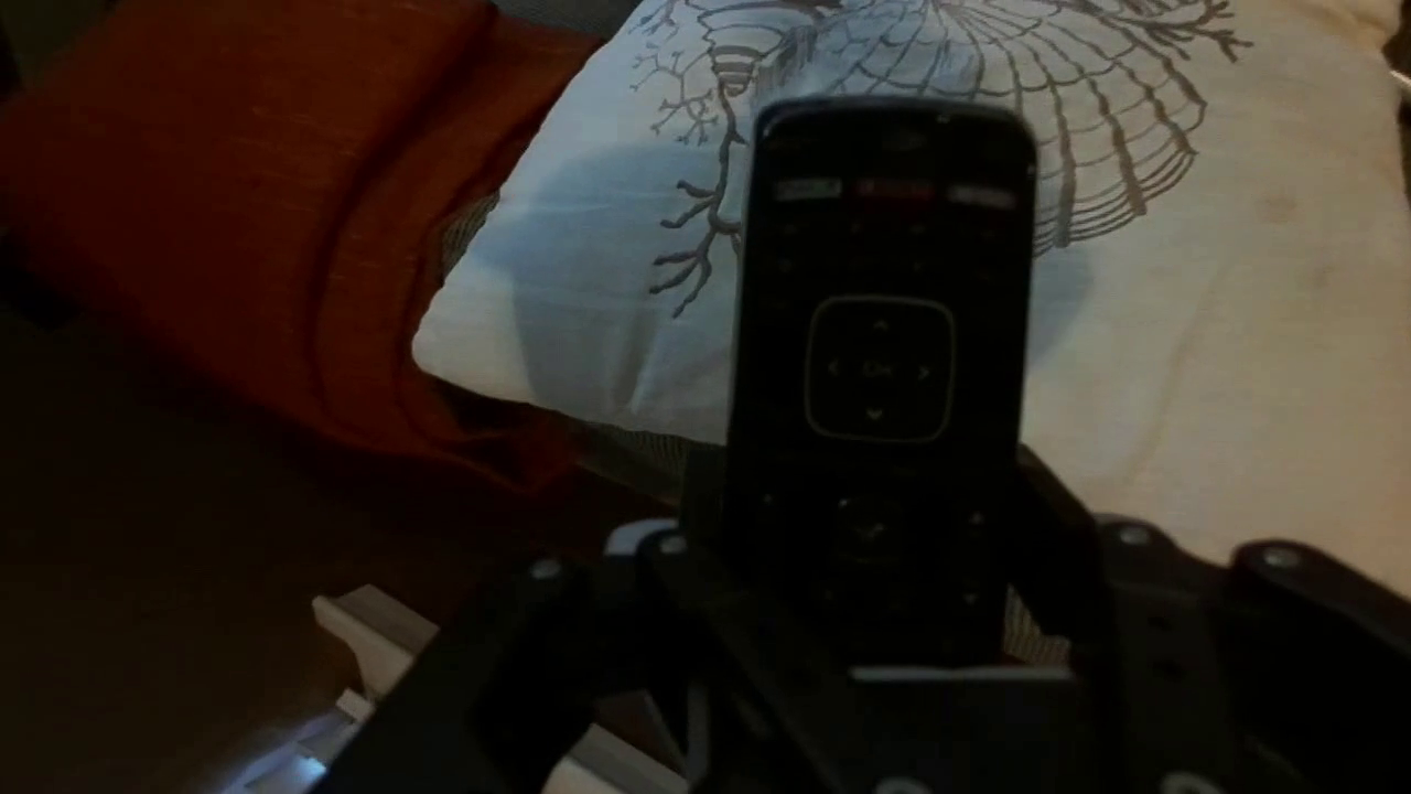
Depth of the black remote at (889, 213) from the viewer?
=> ~5.7in
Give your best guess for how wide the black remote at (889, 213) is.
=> ~2.1in
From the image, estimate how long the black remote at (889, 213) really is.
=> ~4.0in
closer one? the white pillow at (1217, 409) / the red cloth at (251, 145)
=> the white pillow
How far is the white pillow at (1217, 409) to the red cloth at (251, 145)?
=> ~23.4in
